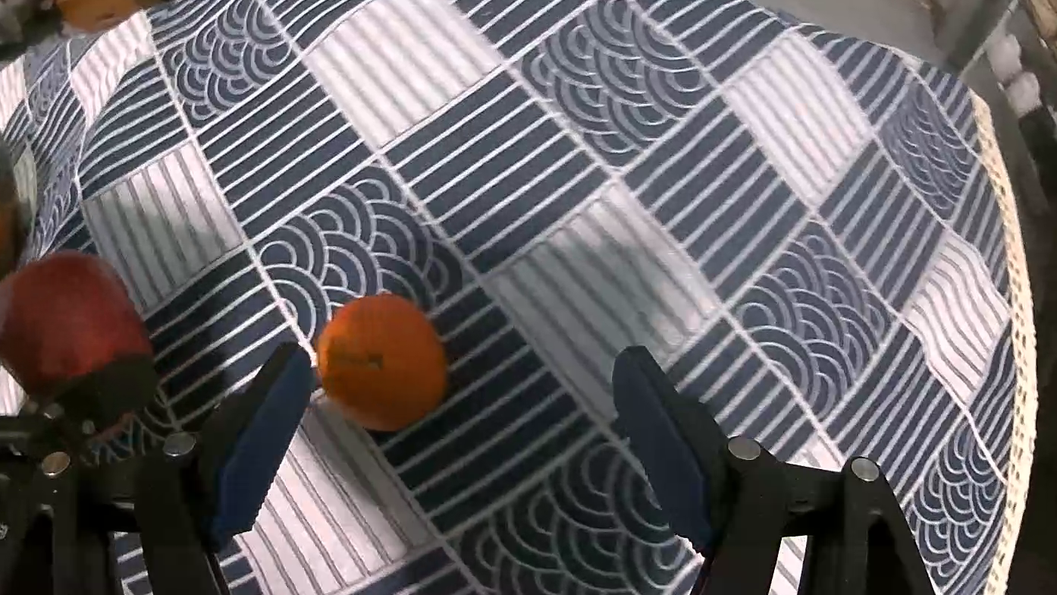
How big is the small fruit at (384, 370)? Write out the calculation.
True size ≈ 4.4 cm
Edge pixels: (349, 303), (412, 423)
Size in pixels = √((412 − 349)² + (423 − 303)²) = 136 px
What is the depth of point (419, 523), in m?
0.147
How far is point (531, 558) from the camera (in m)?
0.136
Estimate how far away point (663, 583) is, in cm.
12.4
